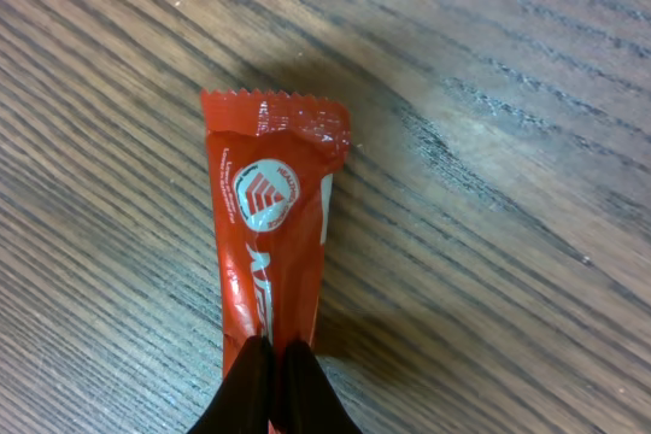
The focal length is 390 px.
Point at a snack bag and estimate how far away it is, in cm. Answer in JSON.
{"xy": [279, 133], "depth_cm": 8.2}
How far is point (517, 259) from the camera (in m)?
0.093
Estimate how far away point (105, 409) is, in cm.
11.9
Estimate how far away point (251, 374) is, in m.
0.073
